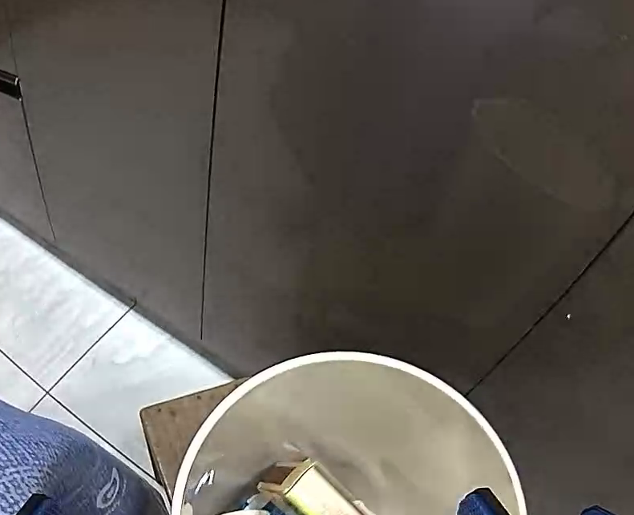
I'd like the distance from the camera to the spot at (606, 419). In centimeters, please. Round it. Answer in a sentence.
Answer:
From the lens, the spot at (606, 419) is about 38 centimeters away.
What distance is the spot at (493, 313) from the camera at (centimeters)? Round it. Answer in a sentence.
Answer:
In camera coordinates, the spot at (493, 313) has a depth of 40 centimeters.
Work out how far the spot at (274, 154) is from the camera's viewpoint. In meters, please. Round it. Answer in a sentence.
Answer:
The distance from the camera to the spot at (274, 154) is 0.42 meters.
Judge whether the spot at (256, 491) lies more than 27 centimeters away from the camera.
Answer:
Yes.
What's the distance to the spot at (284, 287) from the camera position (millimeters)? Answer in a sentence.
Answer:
The depth of the spot at (284, 287) is 527 millimeters.
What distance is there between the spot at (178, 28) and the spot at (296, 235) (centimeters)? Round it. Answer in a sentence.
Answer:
The Euclidean distance from the spot at (178, 28) to the spot at (296, 235) measures 22 centimeters.
